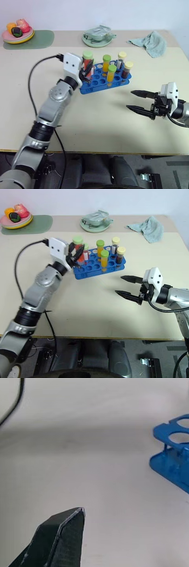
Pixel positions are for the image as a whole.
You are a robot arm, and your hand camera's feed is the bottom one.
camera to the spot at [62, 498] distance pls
10.7 in
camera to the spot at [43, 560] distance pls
2.6 in
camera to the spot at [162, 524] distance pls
9.6 in
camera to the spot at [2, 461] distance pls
12.7 in
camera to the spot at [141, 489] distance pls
11.1 in
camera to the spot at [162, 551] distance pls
8.5 in
